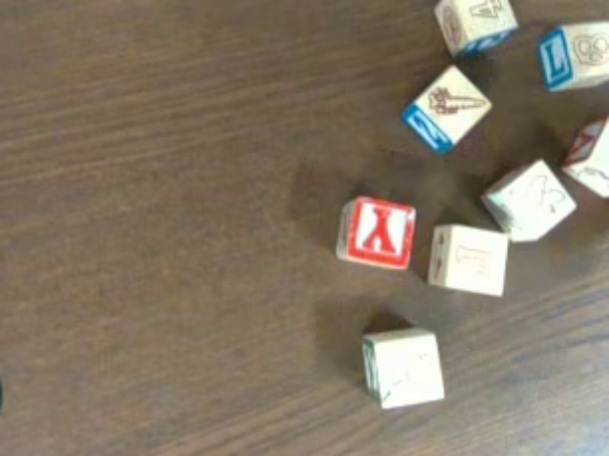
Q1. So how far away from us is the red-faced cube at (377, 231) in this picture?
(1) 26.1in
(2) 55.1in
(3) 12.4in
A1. (3)

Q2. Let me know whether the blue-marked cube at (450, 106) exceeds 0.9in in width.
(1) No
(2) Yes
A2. (2)

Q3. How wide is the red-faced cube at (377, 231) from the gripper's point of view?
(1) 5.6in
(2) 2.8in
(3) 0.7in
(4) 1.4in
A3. (4)

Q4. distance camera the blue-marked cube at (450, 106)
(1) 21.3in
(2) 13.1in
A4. (2)

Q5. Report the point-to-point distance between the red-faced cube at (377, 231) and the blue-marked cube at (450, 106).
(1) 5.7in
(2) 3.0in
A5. (2)

